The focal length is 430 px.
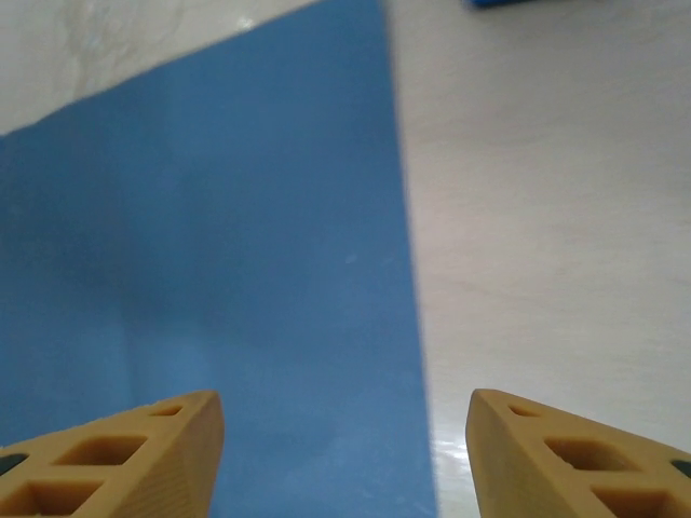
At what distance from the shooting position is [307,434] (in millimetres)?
223

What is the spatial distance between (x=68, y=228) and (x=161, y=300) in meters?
0.100

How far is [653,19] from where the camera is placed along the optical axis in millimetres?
145

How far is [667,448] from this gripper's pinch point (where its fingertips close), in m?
0.058

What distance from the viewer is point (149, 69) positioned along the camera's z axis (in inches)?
9.87

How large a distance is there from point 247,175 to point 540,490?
0.198m

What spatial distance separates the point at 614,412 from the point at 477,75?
14.2cm

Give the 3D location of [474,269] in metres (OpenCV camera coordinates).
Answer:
(0.055, 0.005, 0.178)

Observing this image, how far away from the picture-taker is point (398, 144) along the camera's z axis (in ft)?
0.617

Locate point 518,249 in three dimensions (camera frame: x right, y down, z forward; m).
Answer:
(0.071, -0.003, 0.170)

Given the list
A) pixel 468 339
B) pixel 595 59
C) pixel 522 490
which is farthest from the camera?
pixel 468 339

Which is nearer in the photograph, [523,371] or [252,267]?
[523,371]

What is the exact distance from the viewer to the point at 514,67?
0.542ft

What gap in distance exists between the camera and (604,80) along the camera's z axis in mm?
153

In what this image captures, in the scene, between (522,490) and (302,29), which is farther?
(302,29)

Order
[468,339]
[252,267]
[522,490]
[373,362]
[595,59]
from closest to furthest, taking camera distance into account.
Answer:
[522,490] < [595,59] < [468,339] < [373,362] < [252,267]

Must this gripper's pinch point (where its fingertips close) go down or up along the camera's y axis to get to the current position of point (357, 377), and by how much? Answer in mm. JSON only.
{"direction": "down", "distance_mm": 25}

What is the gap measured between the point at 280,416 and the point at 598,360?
15.6cm

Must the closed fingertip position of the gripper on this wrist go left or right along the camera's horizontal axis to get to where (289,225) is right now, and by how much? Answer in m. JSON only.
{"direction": "left", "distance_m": 0.028}

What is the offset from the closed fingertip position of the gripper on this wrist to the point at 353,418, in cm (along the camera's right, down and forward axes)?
(0.5, 4.6, 11.6)

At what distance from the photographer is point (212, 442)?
89mm

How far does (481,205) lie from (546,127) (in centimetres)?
3.8

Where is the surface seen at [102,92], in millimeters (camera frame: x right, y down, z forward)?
(-155, -106, 271)

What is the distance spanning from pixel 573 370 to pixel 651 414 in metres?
0.029

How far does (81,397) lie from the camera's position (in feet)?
1.008

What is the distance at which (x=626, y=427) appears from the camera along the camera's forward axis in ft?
0.521

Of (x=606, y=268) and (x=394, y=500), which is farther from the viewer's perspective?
(x=394, y=500)
